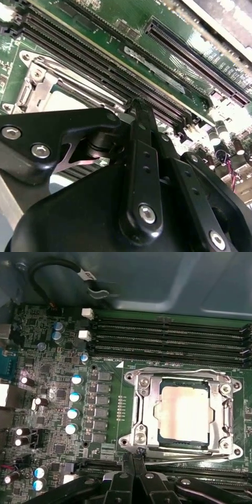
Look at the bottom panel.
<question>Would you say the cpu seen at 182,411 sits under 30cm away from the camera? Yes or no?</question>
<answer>Yes</answer>
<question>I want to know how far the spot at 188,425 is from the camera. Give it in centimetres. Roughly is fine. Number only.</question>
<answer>17</answer>
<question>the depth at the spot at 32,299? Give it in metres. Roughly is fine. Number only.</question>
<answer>0.19</answer>
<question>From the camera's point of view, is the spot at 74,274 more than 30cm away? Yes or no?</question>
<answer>No</answer>
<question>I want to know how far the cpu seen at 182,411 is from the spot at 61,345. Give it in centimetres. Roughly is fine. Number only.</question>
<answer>12</answer>
